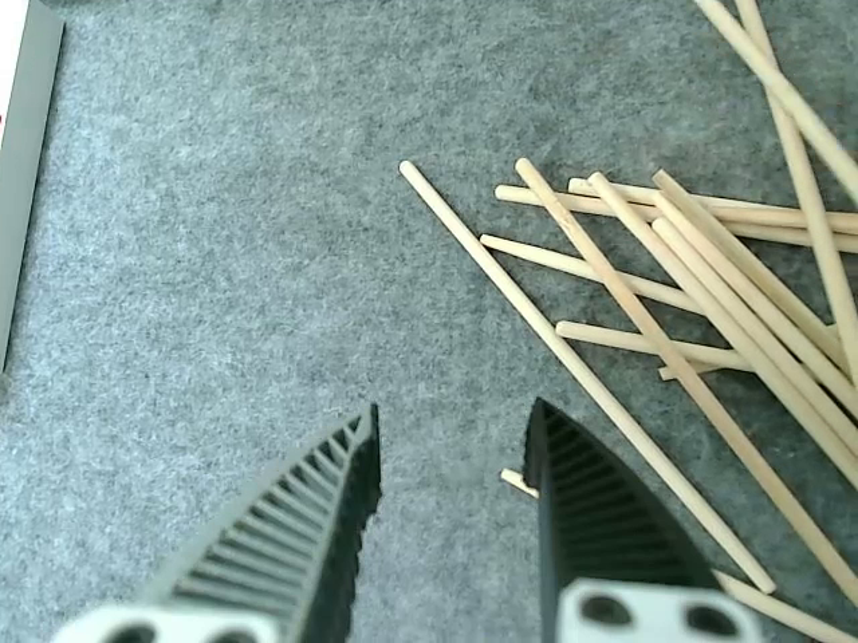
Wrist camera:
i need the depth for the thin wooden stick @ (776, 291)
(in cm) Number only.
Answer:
19.7
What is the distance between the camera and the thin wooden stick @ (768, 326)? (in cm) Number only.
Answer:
19.9
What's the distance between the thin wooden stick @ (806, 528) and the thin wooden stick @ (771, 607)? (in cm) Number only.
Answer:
2.6
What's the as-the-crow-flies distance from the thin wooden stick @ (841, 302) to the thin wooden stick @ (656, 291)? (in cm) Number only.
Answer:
5.4
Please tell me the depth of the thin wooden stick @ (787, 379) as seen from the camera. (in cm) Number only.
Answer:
19.4
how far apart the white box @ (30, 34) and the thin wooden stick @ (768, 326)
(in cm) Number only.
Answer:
35.1
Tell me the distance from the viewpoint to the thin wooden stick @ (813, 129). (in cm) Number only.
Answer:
19.8
